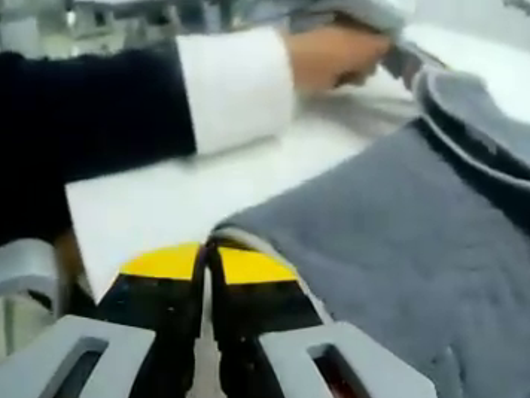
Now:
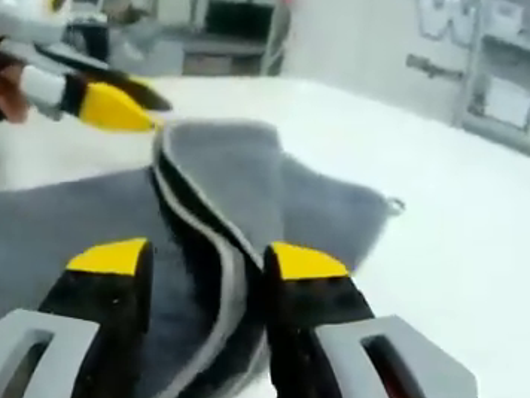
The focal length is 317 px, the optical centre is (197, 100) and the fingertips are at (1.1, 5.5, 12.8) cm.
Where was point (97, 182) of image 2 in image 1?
[389, 151]
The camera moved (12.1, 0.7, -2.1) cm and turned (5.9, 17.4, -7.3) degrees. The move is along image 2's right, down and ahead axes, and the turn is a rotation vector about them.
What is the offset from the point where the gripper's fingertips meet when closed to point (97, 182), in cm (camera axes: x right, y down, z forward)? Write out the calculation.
In image 1: (389, 151)
Lens distortion: too large to triangulate
Depth: about 22.4 cm
Right of the camera: about -7.5 cm
Down from the camera: about 6.2 cm
Offset = (right, down, depth) - fingertips = (-7.5, 6.2, 22.4) - (1.1, 5.5, 12.8) = (-8.6, 0.7, 9.6) cm
Between the fingers? no
